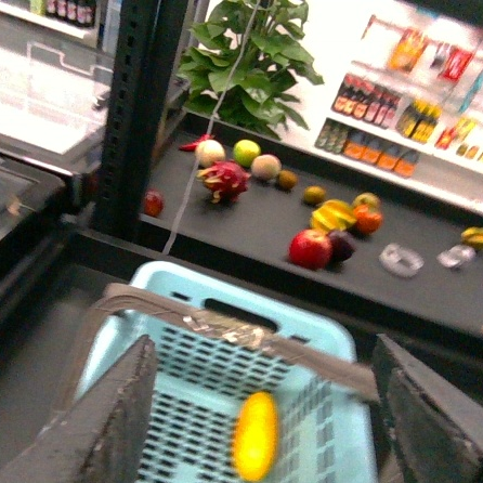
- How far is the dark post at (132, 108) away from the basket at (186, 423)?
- ~19.0 inches.
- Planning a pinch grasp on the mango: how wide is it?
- ~2.5 inches.
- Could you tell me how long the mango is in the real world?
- ~4.7 inches.
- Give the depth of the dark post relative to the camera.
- ~26.5 inches.
